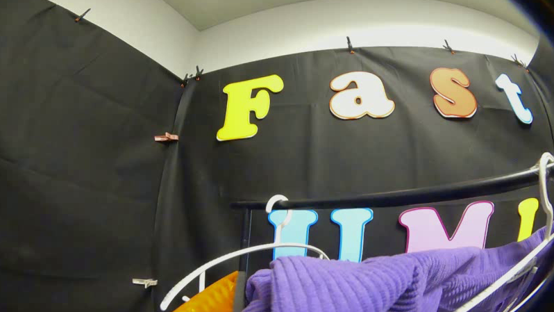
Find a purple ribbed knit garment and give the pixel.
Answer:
(334, 302)

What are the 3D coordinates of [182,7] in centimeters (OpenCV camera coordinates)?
(-86.7, -170.4, 159.4)

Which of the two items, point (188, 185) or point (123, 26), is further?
point (123, 26)

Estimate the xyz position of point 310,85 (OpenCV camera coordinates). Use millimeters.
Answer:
(142, -327, 859)

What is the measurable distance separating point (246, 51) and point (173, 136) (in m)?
1.097

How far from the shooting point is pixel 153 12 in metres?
1.344

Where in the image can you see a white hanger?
(488,292)

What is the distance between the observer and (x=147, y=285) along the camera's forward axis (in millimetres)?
664

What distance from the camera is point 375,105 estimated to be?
728 mm

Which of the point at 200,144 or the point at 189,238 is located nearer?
the point at 189,238

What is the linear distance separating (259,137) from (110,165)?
2.015 ft

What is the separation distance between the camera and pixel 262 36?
1.621 metres

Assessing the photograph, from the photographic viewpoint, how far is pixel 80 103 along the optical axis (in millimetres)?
595

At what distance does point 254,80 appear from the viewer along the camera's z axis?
0.982 meters

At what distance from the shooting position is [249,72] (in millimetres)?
1029

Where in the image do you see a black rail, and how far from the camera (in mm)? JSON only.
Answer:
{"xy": [417, 194], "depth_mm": 196}

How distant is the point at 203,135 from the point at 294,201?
2.426ft

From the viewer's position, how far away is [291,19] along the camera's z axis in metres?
1.567

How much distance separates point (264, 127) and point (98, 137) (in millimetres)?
673
